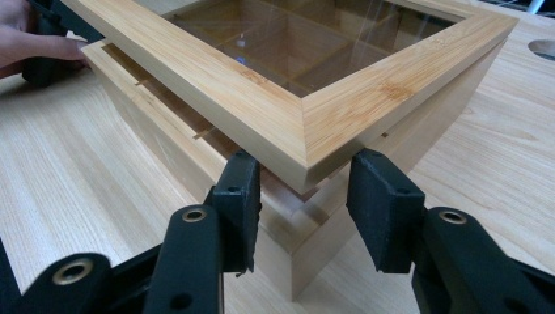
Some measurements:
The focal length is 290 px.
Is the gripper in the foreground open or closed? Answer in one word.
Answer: Open
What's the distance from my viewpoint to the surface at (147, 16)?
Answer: That's 175mm.
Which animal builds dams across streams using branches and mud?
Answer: The beaver
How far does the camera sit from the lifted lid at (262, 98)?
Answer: Depth: 100mm.
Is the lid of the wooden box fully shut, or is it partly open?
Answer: The lid is partly open, raised a little above the box.
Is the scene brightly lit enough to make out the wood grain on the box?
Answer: Yes, the scene is lit well enough for the wood grain to be seen.
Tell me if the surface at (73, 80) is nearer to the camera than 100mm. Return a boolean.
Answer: False
